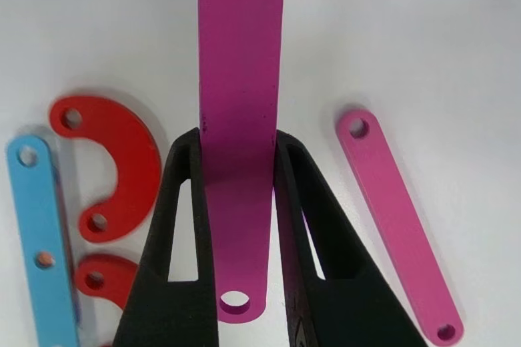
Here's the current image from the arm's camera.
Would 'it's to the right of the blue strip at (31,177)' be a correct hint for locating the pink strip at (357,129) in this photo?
Yes.
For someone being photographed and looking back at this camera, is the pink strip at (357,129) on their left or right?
Left.
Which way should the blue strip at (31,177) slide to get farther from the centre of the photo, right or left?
Left.
